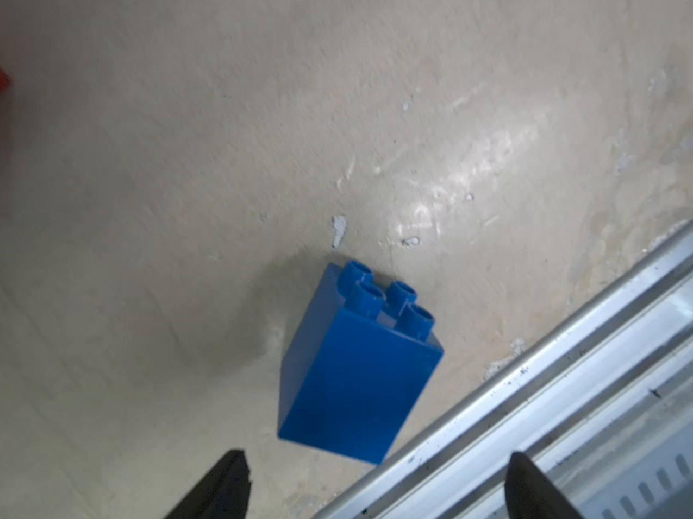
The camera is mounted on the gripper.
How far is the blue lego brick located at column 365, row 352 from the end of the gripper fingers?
0.030 m.
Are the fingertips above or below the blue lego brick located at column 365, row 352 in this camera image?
Below.
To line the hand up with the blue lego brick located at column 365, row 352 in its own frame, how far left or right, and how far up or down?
Left 0.004 m, up 0.028 m.
